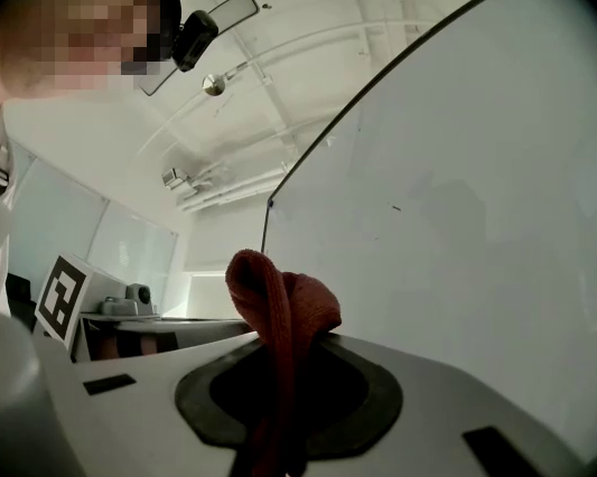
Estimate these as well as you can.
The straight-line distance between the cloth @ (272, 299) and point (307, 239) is 9.8 inches.
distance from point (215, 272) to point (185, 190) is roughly 59.1 inches
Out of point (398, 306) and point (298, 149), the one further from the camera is point (298, 149).
